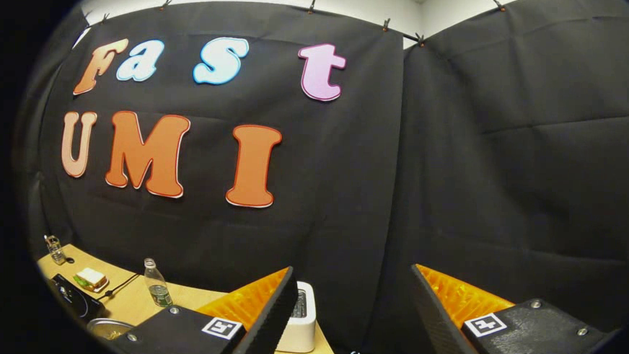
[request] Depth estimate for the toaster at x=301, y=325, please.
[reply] About 36.9 centimetres from the camera.
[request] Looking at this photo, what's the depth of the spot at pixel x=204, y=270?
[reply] 71.9 centimetres from the camera.
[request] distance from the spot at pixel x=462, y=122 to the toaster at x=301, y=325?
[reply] approx 78.1 centimetres
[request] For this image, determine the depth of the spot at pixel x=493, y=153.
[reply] Estimated at 49.4 centimetres.
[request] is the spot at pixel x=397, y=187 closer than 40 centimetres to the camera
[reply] no
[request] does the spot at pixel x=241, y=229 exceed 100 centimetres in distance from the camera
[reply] no
